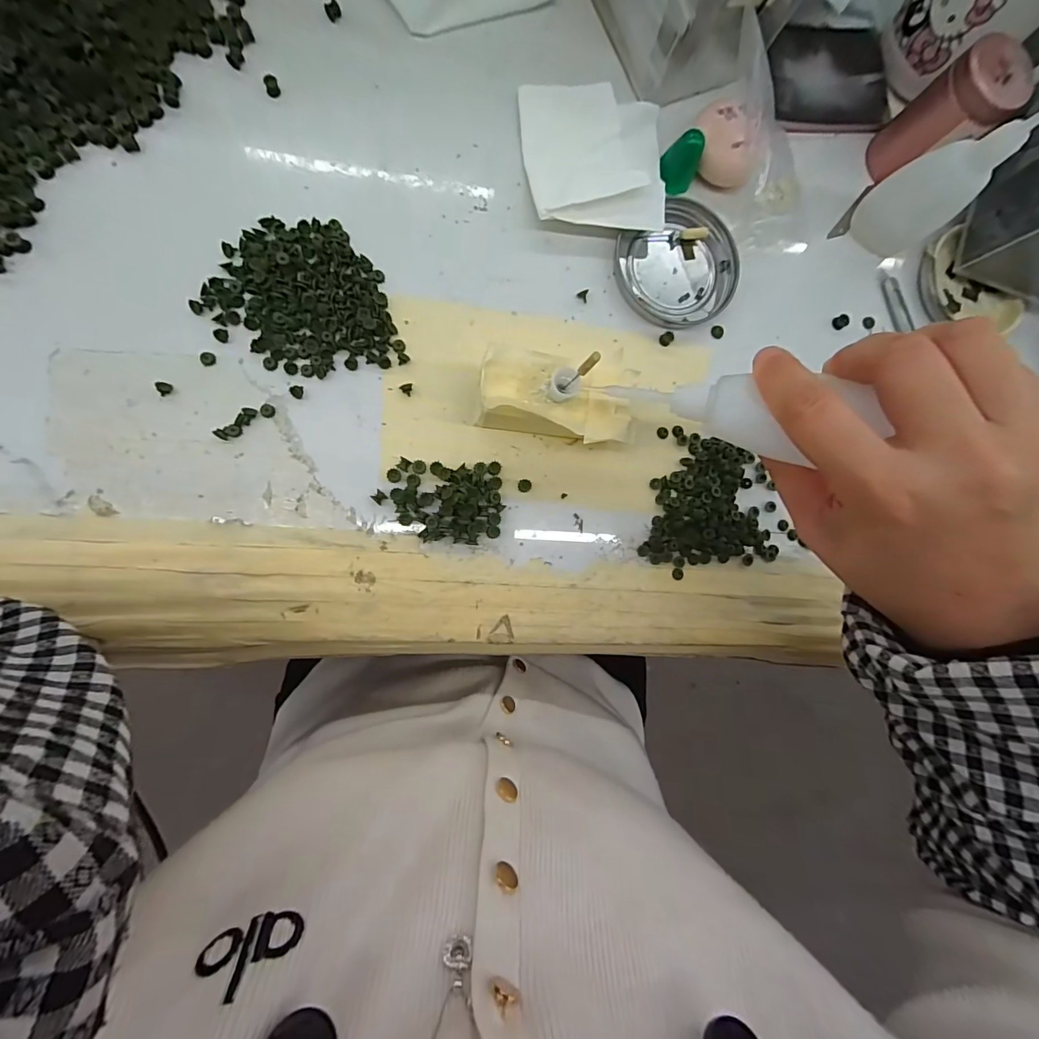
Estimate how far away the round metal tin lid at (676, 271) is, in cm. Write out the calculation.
Opposite edges: (678, 197), (678, 329)
Actual span ≈ 8.3 cm
Apparent span = 329 - 197 = 132 px
Focal length ≈ 450 px
Distance from the camera = focal length * actual span / apparent span = 450 * 8.3 / 132 = 28.3 cm
